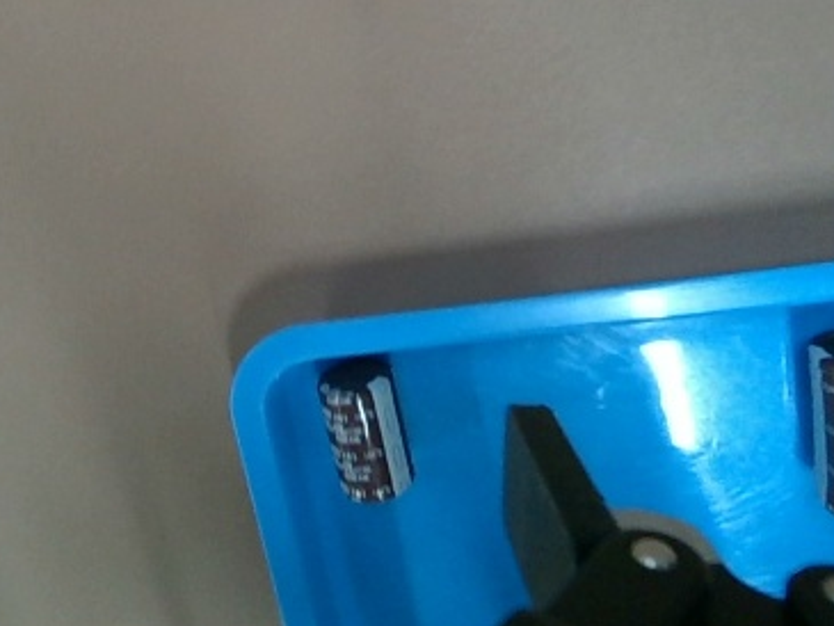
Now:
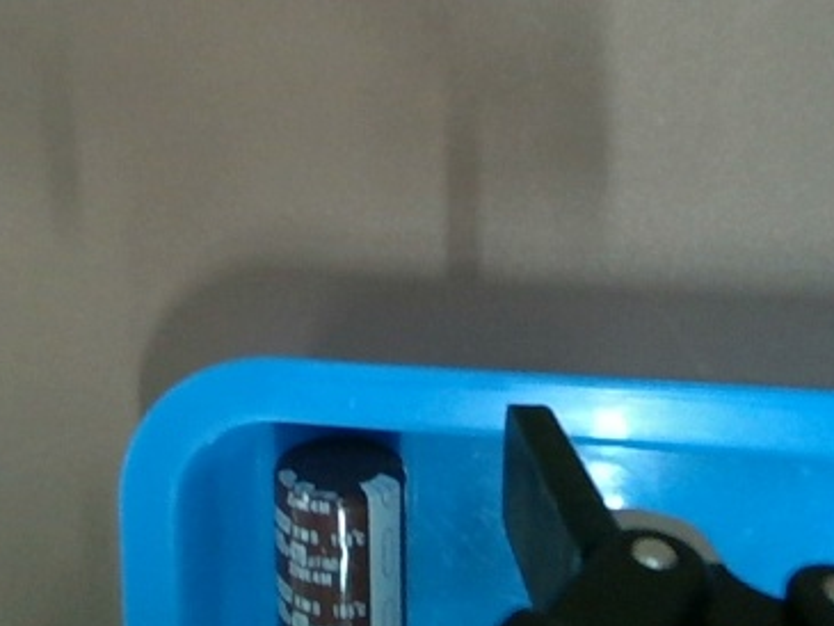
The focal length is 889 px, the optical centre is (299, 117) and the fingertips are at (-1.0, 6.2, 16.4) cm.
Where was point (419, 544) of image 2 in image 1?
[409, 411]
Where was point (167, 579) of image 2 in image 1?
[268, 457]
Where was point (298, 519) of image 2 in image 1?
[335, 410]
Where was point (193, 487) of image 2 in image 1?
[272, 403]
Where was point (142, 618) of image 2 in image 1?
[258, 483]
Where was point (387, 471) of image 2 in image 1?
[381, 374]
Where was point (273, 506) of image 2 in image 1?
[320, 406]
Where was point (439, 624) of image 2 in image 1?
[435, 456]
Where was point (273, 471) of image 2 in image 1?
[316, 387]
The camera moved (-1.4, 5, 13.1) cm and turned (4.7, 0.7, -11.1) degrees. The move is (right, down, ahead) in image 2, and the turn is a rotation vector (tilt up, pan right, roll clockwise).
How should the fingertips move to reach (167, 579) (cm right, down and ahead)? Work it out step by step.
Match in image 1: (268, 457)
Lens distortion: small
Corrected for the turn = (268, 457) rotated by (-4.7, -0.7, 11.1) degrees = (181, 529)
Parallax in y = 529 - 579 = -50 px
Pixels from centre = 529 - 117 = 412 px
Depth = (focal length * move down - pixels from centre * move ahead) / parallax = (889 * 5 - 412 * 13.1) / (-50) = (4445 - 5397.2) / (-50) = -952.2 / (-50) = 19.0 cm
Right of the camera = (x - centre x) * depth / focal length = (167 - 299) * 19.0 / 889 = -2.8 cm
Down from the camera = (y - centre y) * depth / focal length = (579 - 117) * 19.0 / 889 = 9.9 cm
Offset = (right, down, depth) - fingertips = (-2.8, 9.9, 19.0) - (-1.0, 6.2, 16.4) = (-1.8, 3.7, 2.6) cm
Would closing now pinch that exact spot? no
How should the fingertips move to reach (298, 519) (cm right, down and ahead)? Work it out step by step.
Match in image 1: (335, 410)
Lens distortion: small
Corrected for the turn = (335, 410) rotated by (-4.7, -0.7, 11.1) degrees = (259, 493)
Parallax in x = 259 - 298 = -39 px
Pixels from centre = 259 - 299 = -40 px
Depth = (focal length * move right - pixels from centre * move ahead) / parallax = (889 * (-1.4) - (-40) * 13.1) / (-39) = (-1244.6 - (-524)) / (-39) = -720.6 / (-39) = 18.5 cm
Right of the camera = (x - centre x) * depth / focal length = (298 - 299) * 18.5 / 889 = 0.0 cm
Down from the camera = (y - centre y) * depth / focal length = (519 - 117) * 18.5 / 889 = 8.4 cm
Offset = (right, down, depth) - fingertips = (0.0, 8.4, 18.5) - (-1.0, 6.2, 16.4) = (1.0, 2.2, 2.1) cm
Would closing now pinch that exact spot? no
